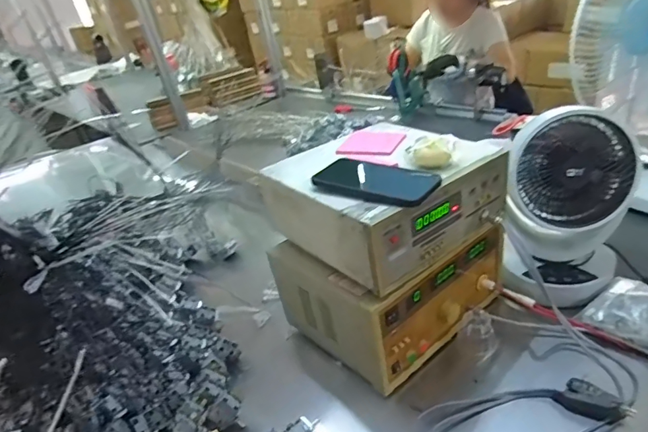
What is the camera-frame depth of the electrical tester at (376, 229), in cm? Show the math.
Edges: (278, 231), (509, 144)
Physical size parallel to the image plane ≈ 38.1 cm
Apparent size = sqrt((509 - 278)^2 + (231 - 144)^2) = 247 px
Focal length ≈ 440 px
Depth = focal length * physical size / apparent size = 440 * 38.1 / 247 = 67.9 cm
